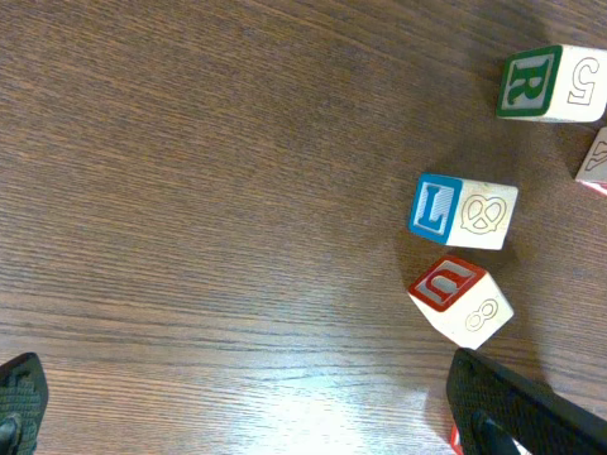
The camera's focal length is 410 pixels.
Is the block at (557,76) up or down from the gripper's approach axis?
Move up.
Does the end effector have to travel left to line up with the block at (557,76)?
No.
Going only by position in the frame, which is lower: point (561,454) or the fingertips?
In the frame, point (561,454) appears lower than the fingertips.
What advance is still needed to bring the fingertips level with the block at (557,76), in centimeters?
About 11.5 centimeters, forward only.
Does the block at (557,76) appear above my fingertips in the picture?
Yes.
